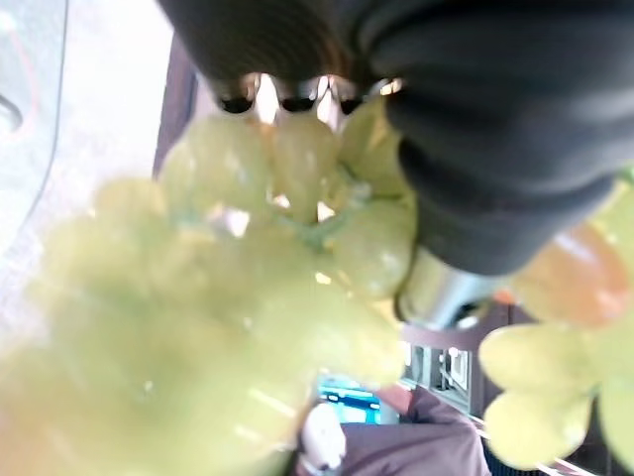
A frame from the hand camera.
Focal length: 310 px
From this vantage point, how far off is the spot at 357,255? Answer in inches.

2.9 inches.

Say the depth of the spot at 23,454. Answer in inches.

2.8 inches.

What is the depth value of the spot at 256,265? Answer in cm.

7.5 centimetres.

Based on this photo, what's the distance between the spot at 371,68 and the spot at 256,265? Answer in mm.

49 millimetres.

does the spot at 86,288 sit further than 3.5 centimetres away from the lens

Yes.

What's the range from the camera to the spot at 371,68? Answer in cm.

6.1 centimetres.

